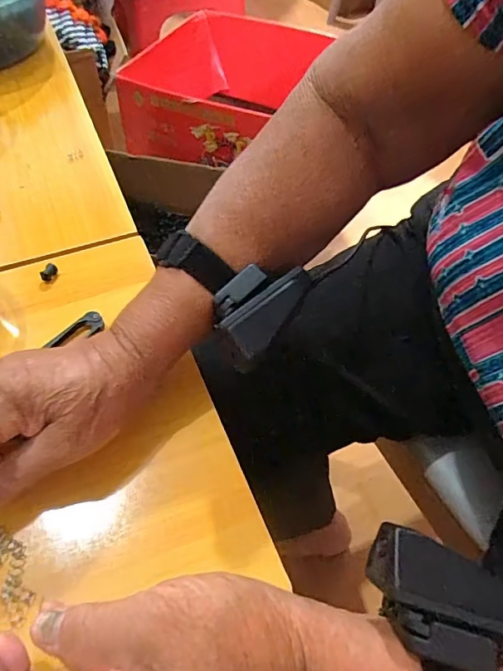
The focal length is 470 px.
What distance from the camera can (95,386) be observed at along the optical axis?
0.826 ft

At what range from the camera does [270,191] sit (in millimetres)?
278

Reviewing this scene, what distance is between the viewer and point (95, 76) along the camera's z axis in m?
1.04

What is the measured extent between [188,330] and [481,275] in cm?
15.8

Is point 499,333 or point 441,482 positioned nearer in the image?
point 499,333

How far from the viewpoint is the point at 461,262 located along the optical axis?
25.2cm

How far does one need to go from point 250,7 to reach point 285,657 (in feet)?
7.52

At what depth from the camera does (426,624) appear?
199mm

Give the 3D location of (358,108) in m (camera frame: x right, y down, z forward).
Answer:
(0.057, -0.126, 0.262)

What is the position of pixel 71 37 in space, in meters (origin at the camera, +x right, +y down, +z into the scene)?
(-0.421, -0.691, 1.034)

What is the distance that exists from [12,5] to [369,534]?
33.83 inches

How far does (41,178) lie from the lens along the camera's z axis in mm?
453

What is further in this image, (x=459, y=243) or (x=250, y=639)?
(x=459, y=243)

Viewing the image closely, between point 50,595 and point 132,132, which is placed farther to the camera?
point 132,132

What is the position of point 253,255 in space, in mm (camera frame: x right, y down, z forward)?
(-1, -49, 283)

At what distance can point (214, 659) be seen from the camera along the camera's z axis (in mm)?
177

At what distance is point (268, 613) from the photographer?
0.643 feet

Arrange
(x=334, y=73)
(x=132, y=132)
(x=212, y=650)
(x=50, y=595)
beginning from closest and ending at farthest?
(x=212, y=650), (x=50, y=595), (x=334, y=73), (x=132, y=132)

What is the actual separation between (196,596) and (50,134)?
0.49m

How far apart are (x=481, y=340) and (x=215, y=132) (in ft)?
2.42

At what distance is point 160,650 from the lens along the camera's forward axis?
0.17m

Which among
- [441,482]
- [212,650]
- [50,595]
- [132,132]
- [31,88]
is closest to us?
[212,650]

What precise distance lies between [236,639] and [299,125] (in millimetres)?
263
